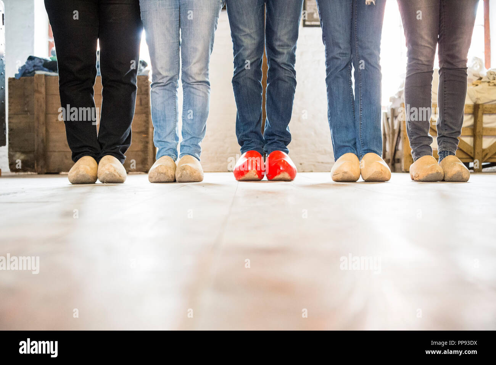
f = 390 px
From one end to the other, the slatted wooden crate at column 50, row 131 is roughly 3.0 ft.
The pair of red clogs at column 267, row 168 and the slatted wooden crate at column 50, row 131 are 5.6 ft apart.
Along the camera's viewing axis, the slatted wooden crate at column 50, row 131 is 7.9 ft out.
